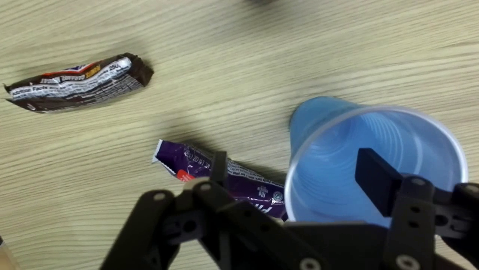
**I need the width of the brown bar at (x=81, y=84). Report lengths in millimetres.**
34 mm

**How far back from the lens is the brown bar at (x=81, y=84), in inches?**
9.1 in

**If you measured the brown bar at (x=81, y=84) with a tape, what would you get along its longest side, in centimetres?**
12.3 cm

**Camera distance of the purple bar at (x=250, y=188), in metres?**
0.248 m

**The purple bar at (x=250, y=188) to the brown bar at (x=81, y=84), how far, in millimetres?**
170 mm

